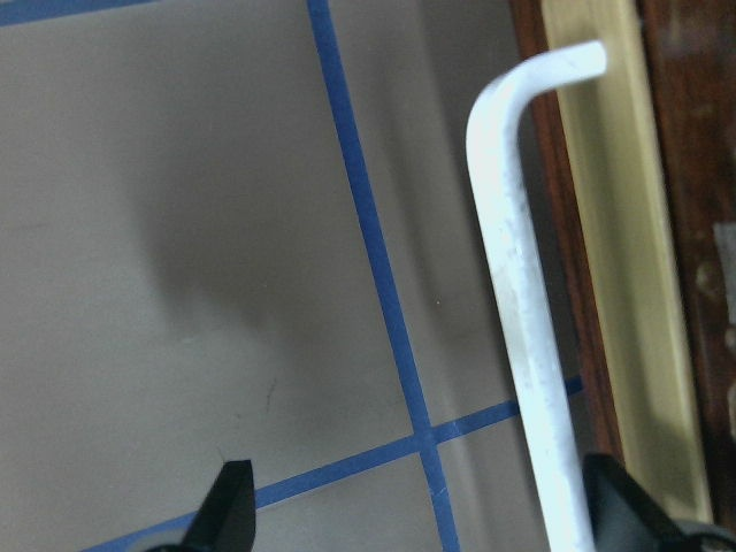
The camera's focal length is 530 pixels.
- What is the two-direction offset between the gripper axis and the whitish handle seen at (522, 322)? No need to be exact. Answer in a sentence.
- To face the whitish handle seen at (522, 322) head-on, the hand should translate 28 millimeters to the right and 47 millimeters up.
